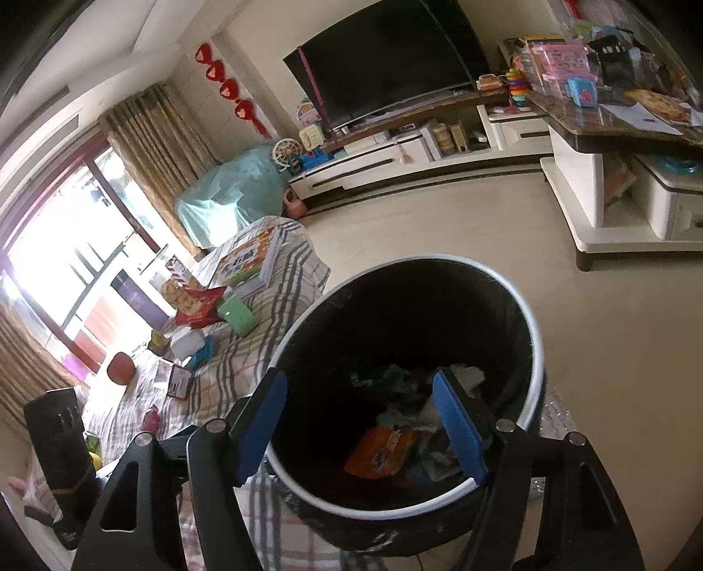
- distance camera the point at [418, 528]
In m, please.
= 0.093
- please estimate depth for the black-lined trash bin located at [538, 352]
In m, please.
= 0.118
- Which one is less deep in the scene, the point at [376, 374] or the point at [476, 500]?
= point at [476, 500]
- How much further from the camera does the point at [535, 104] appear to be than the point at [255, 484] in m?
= 0.439
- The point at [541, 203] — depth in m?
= 0.925
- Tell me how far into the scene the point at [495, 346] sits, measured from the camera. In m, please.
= 0.202
